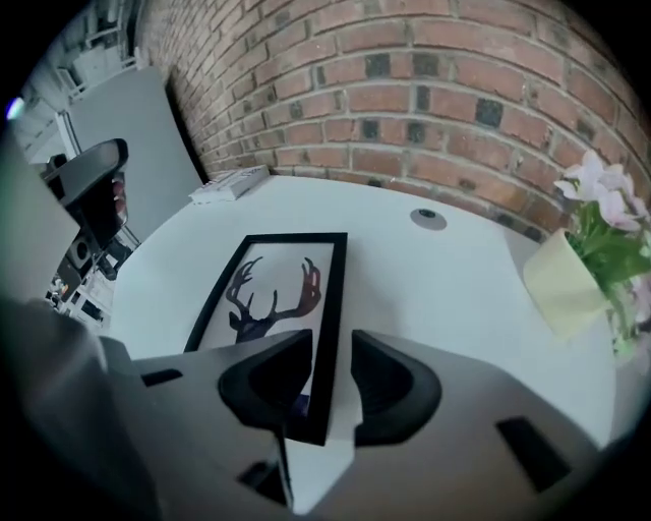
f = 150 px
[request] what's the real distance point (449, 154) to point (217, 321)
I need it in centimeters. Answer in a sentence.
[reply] That's roughly 41.3 centimeters.
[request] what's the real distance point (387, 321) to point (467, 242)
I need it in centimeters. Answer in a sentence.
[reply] That's roughly 16.8 centimeters.
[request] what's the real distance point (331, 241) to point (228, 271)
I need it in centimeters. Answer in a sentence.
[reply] That's roughly 14.9 centimeters.
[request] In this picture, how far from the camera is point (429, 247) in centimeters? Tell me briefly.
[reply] About 17.8 centimeters.
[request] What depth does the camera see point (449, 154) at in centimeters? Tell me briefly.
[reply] Maybe 19.1 centimeters.
